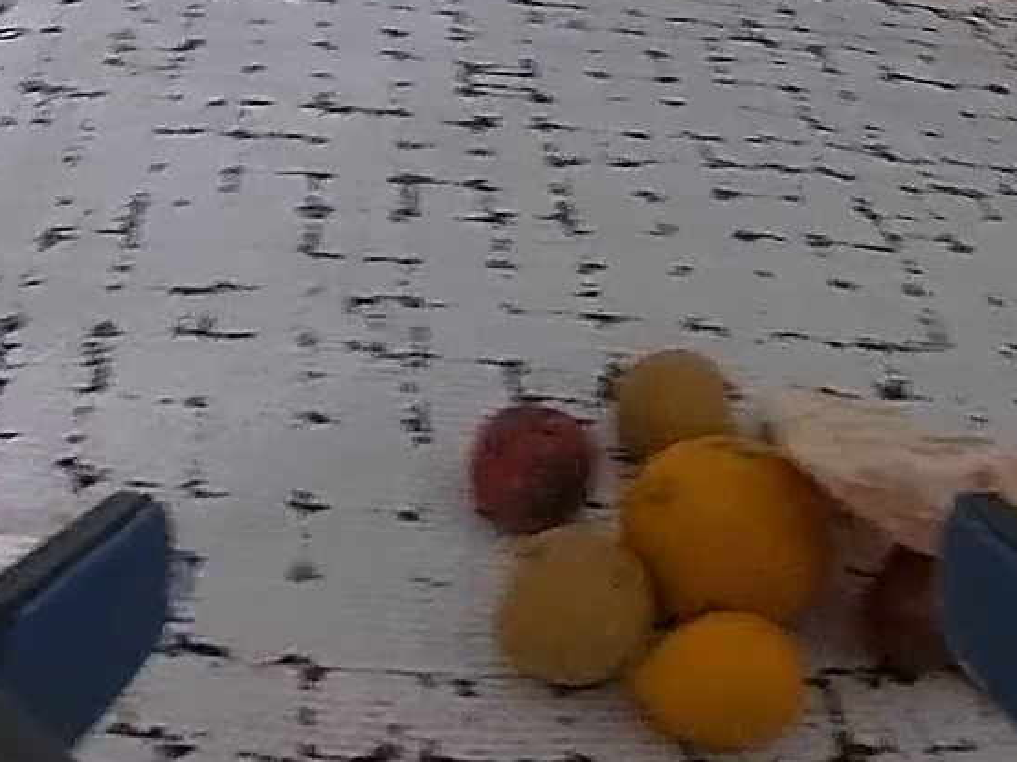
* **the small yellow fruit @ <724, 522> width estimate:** 3.6 cm
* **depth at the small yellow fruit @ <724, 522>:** 22.8 cm
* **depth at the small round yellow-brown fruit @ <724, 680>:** 21.1 cm
